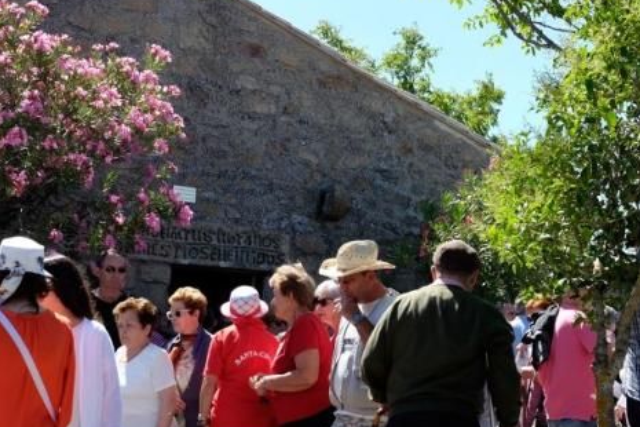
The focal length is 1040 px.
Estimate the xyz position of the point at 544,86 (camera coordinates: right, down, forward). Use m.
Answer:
(1.11, -0.62, 5.23)

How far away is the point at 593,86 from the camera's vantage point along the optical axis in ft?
15.9

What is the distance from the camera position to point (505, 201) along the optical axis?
208 inches

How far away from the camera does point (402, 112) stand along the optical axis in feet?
42.1

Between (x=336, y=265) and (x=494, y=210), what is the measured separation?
3.16ft

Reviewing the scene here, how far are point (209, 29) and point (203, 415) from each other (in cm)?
608

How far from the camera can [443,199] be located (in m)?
11.9

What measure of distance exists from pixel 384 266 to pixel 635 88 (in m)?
1.62

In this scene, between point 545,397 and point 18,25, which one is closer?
point 545,397

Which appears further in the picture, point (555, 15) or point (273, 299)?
point (555, 15)

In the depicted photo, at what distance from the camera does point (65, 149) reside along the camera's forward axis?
28.9 ft

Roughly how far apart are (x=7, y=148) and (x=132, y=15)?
3.08 m

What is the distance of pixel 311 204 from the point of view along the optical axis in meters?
12.0

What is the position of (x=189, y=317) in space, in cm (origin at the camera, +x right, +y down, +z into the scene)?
(-87, 69, 688)

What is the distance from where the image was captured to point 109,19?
11037 millimetres

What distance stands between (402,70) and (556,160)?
1080 inches

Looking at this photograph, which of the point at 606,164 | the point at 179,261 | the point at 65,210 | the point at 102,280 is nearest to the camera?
the point at 606,164

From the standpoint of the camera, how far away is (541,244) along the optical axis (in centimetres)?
516

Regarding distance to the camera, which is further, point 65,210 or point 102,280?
point 65,210

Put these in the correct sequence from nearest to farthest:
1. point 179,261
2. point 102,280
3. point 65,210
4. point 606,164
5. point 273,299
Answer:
point 606,164 < point 273,299 < point 102,280 < point 65,210 < point 179,261

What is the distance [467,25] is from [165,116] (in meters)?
2.87

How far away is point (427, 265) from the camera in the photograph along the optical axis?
12474 mm

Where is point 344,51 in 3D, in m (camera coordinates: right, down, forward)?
(0.74, -4.86, 31.88)
